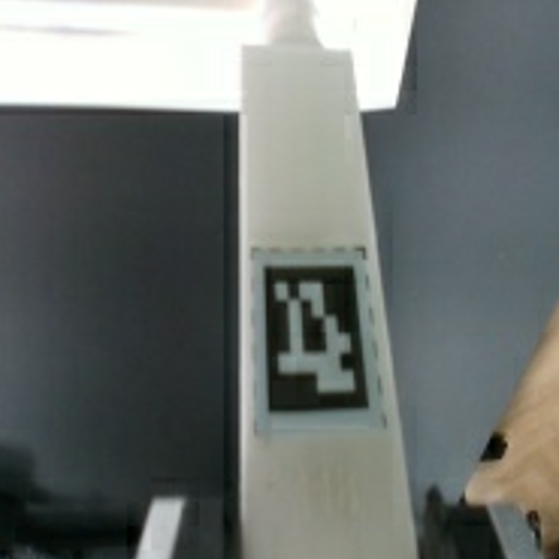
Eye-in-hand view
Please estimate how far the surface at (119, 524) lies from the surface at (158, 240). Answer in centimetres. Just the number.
25.3
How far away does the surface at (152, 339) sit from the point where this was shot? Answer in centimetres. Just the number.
33.6
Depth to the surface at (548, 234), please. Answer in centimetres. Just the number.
30.1
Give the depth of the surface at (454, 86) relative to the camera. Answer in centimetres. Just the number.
24.3
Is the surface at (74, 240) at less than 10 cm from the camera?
Nope
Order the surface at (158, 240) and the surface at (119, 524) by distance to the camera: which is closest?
surface at (158, 240)
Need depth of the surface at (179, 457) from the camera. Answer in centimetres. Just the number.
41.8
